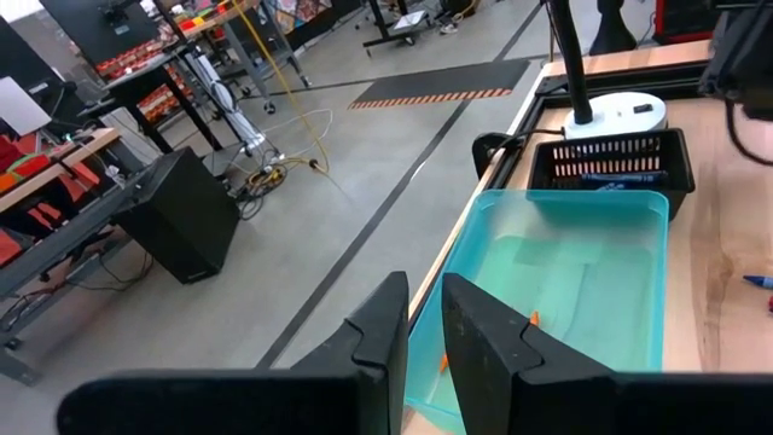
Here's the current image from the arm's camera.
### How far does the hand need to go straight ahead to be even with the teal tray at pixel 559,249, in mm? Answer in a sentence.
The approach-axis offset between the TCP and the teal tray at pixel 559,249 is 301 mm.

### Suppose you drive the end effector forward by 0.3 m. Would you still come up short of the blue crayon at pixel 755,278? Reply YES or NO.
NO

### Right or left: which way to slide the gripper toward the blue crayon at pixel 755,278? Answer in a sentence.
For alignment with the blue crayon at pixel 755,278, the direction of travel is right.

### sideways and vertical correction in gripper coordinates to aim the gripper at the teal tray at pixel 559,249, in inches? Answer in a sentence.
To line the gripper up with the teal tray at pixel 559,249 in its own frame, it should move 7.0 in to the right and 4.8 in down.

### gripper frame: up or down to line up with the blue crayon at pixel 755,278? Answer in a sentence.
To aim directly at the blue crayon at pixel 755,278, the end effector must shift, in its own frame, down.

